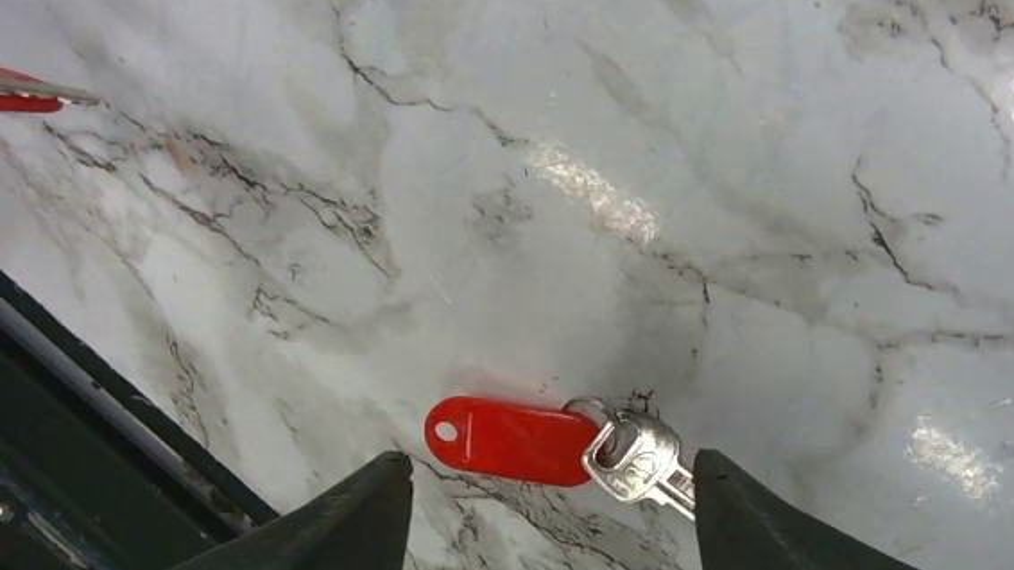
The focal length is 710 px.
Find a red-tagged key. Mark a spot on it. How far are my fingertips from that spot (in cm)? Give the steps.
Where the fingertips would meet: pixel (549, 466), depth ≈ 14.9 cm
Red-tagged key: pixel (484, 436), depth ≈ 18.7 cm
Forward = object depth - fingertip depth = 18.7 - 14.9 = 3.8 cm
Right of the fingertips ≈ -1.9 cm
Down from the fingertips ≈ -0.3 cm
Distance = √(forward² + right² + down²) = √(3.8² + (-1.9)² + (-0.3)²) = 4.3 cm
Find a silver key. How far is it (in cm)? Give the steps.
Location: (631, 457)
Opposite edges: (620, 499), (644, 413)
Size in pixels = √((644 - 620)² + (499 - 413)²) = 89 px
True size ≈ 2.3 cm
Distance = focal length · true size / size in pixels = 710 · 2.3 / 89 = 18.3 cm
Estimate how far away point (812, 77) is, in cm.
13.9
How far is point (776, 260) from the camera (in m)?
0.154
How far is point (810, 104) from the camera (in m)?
0.141
